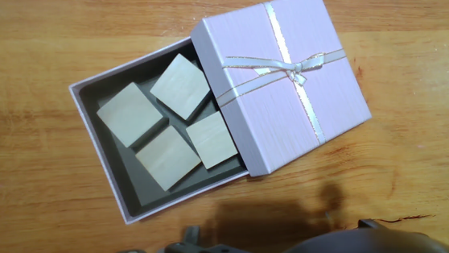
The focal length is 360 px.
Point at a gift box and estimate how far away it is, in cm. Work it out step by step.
Pixel: (265, 48)
Opposite edges: (98, 154), (344, 50)
Span in pixels = √((344 − 98)² + (154 − 50)²) = 267 px
Actual span ≈ 27.4 cm
Depth = focal length × actual span / span in pixels = 360 × 27.4 / 267 = 36.9 cm
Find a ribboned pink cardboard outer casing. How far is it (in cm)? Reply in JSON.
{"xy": [266, 119], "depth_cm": 33.4}
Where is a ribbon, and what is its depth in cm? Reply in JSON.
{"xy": [275, 70], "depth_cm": 34.6}
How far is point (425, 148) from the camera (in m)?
0.425
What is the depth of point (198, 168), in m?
0.419
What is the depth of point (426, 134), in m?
0.425
